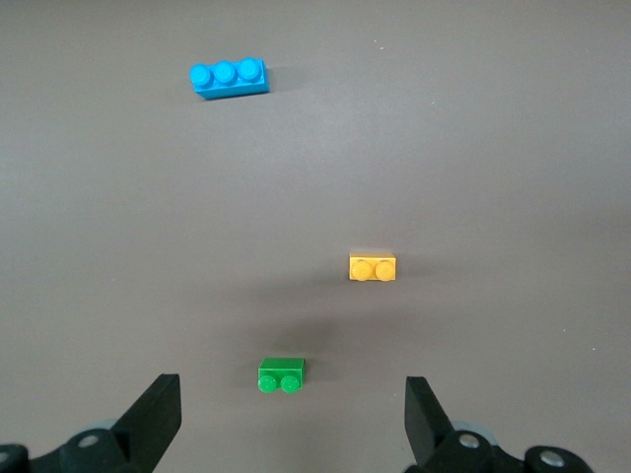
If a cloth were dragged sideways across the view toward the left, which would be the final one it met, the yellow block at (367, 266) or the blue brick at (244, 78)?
the blue brick
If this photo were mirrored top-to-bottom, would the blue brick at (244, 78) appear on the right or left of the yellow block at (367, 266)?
left
